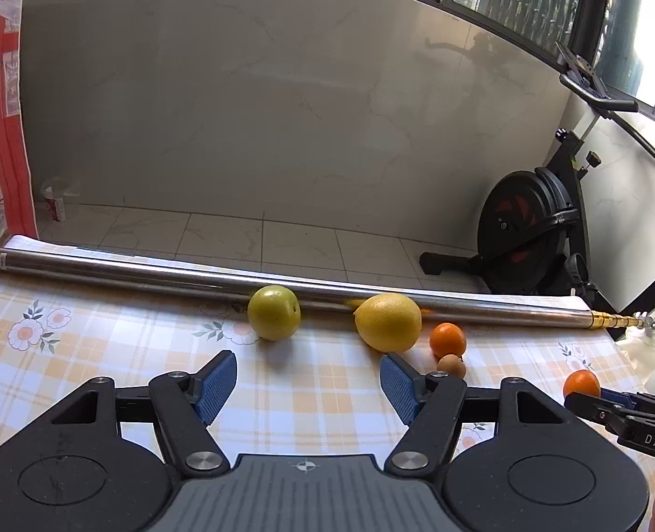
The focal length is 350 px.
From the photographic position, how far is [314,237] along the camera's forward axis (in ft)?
4.554

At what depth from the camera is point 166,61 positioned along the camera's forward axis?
95.3 cm

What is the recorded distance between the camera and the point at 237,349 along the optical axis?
28.8 centimetres

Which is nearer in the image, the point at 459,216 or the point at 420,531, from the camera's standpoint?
the point at 420,531

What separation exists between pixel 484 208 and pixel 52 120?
1796mm

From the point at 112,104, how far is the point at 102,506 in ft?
4.476

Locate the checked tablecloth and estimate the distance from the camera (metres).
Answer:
(80,347), 0.238 metres

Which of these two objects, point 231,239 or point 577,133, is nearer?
point 577,133

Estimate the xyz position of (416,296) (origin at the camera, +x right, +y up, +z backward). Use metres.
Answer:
(0.095, -0.032, -0.365)

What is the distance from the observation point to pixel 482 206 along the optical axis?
1.480 meters

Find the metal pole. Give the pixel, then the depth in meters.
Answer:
(127, 270), 0.297 meters

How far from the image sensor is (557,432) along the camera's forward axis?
0.190 feet

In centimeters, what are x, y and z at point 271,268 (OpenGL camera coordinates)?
(-19.1, -0.7, -118.4)

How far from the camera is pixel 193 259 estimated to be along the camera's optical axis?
1.121m

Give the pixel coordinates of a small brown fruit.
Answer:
(451, 366)

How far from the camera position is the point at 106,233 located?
1104mm

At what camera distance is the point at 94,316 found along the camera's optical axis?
267 mm

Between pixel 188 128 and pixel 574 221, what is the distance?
4.442ft

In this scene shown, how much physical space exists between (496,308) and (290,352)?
0.255 m

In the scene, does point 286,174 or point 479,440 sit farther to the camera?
point 286,174
